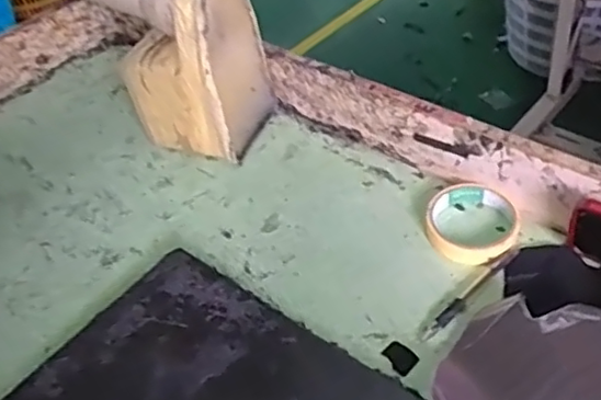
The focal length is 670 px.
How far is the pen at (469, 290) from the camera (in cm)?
58.0
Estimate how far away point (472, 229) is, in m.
0.622
